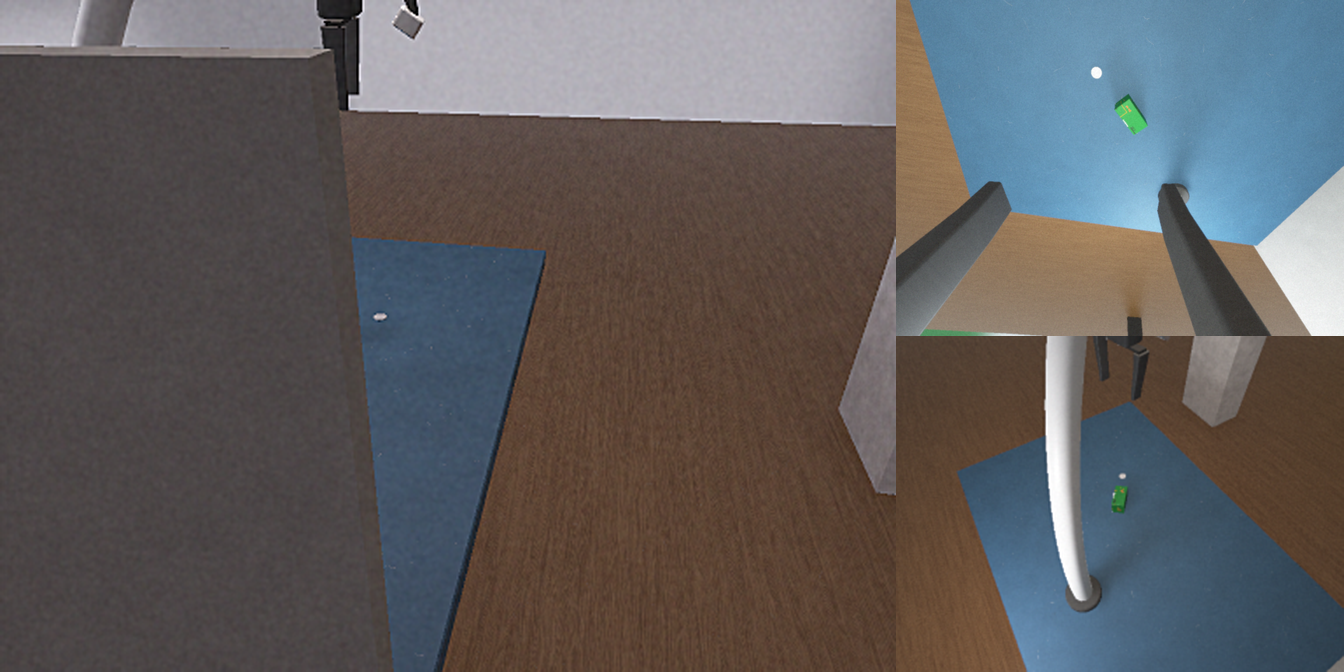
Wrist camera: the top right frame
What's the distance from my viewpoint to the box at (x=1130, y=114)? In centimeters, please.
Maybe 38.9 centimeters.
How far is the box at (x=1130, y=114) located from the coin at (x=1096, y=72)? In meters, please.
Around 0.108 meters, point to point.
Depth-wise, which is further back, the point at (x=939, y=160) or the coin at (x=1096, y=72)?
The point at (x=939, y=160) lies farther out.
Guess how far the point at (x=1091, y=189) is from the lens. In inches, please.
It's about 22.1 inches away.
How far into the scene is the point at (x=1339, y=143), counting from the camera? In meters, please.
About 0.478 meters.
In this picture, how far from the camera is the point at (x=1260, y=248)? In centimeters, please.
Somewhere near 71.5 centimeters.
